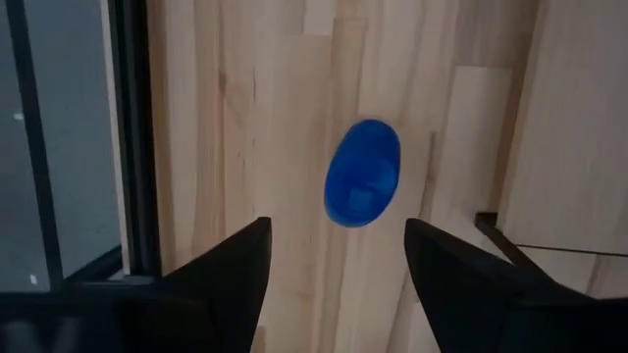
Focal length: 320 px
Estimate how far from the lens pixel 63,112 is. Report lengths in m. Approx. 1.074 m.
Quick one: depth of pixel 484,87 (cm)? Approx. 24.1 cm.
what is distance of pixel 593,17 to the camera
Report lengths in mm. Approx. 185 mm.
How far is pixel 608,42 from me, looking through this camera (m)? Approx. 0.187 m.
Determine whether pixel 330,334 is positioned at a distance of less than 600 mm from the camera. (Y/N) Y.
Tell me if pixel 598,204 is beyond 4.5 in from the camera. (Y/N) Y.
